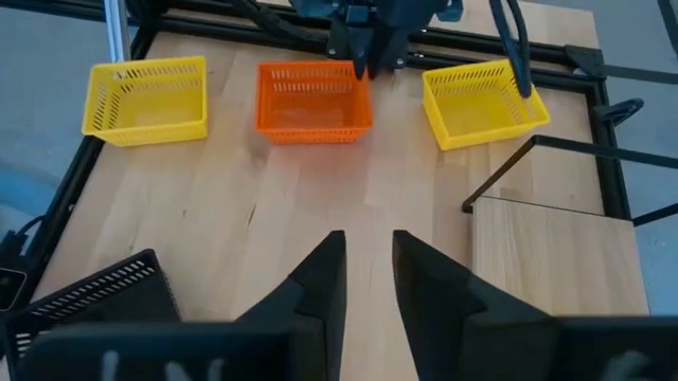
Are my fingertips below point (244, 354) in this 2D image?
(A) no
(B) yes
(A)

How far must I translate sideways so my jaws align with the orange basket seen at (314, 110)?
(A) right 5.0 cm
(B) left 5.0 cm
(B)

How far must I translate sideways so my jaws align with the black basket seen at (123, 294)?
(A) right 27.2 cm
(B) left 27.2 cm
(B)

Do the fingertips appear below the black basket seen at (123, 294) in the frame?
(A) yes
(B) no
(B)

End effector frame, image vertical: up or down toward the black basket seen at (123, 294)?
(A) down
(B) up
(A)

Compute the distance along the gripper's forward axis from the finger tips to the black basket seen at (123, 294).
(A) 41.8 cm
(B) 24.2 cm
(B)

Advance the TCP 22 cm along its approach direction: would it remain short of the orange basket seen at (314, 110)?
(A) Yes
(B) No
(A)

